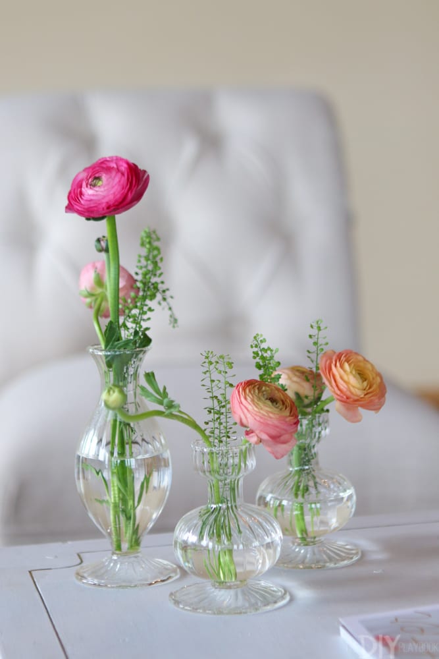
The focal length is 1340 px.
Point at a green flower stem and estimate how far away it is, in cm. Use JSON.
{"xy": [115, 488], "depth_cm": 76.1}
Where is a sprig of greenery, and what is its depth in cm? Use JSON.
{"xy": [147, 291], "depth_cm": 77.7}
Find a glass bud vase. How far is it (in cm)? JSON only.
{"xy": [122, 478], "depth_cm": 76.0}
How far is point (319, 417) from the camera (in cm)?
78.4
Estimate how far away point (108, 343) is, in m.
0.76
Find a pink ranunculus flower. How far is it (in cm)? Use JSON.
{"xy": [106, 188], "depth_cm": 73.2}
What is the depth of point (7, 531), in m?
1.01
